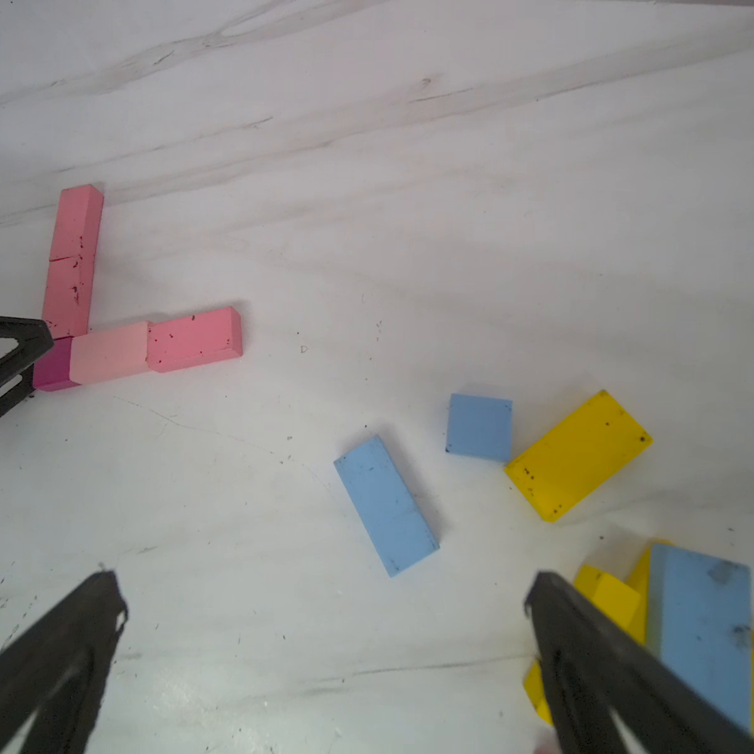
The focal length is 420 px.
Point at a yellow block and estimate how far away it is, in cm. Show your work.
Pixel: (600, 438)
Edge pixels: (525, 497), (628, 414)
Size in pixels = sqrt((628 - 525)**2 + (497 - 414)**2) = 132 px
Physical size ~ 6.2 cm
Depth = focal length * physical size / size in pixels = 420 * 6.2 / 132 = 19.7 cm
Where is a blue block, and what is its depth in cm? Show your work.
Pixel: (382, 498)
Edge pixels: (361, 518), (410, 492)
Size in pixels = sqrt((410 - 361)**2 + (518 - 492)**2) = 55 px
Physical size ~ 2.9 cm
Depth = focal length * physical size / size in pixels = 420 * 2.9 / 55 = 22.1 cm
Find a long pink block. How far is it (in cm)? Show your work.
Pixel: (202, 338)
Edge pixels: (148, 350), (240, 330)
Size in pixels = sqrt((240 - 148)**2 + (350 - 330)**2) = 94 px
Physical size ~ 6.4 cm
Depth = focal length * physical size / size in pixels = 420 * 6.4 / 94 = 28.6 cm
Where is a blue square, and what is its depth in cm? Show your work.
Pixel: (479, 417)
Edge pixels: (448, 424), (510, 431)
Size in pixels = sqrt((510 - 448)**2 + (431 - 424)**2) = 62 px
Physical size ~ 3.1 cm
Depth = focal length * physical size / size in pixels = 420 * 3.1 / 62 = 21.0 cm
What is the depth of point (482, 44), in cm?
30.2
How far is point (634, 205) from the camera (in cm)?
24.6
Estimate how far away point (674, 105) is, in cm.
25.7
